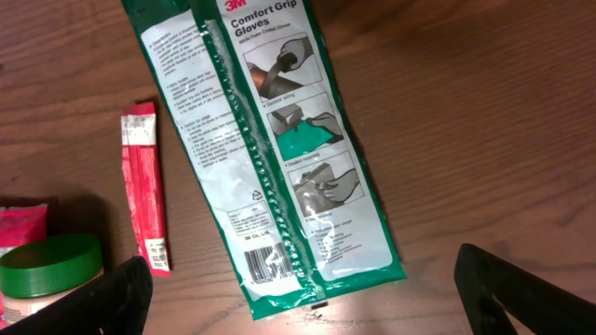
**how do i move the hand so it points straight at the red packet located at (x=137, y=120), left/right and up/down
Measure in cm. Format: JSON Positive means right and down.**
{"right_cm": -13.0, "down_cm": -0.3}

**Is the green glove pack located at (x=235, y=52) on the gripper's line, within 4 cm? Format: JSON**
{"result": false}

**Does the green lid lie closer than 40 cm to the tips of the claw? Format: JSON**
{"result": true}

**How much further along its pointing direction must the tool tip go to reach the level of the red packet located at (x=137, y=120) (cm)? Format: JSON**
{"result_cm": 16.6}

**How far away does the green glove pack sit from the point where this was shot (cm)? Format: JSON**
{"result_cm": 22.4}

